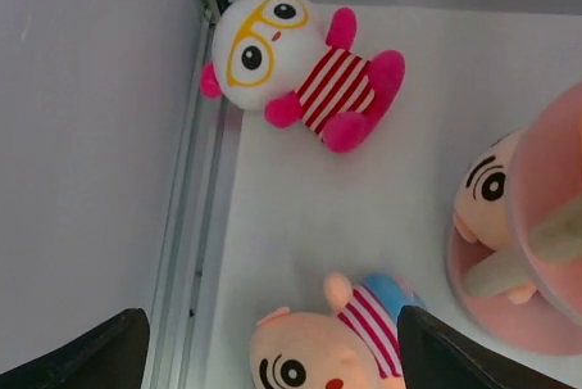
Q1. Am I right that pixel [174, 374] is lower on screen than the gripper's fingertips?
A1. yes

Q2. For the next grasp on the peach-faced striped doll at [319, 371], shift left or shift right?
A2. right

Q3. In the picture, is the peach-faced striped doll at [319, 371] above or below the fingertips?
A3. below

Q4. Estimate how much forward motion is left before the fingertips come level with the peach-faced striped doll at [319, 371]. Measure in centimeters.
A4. 10

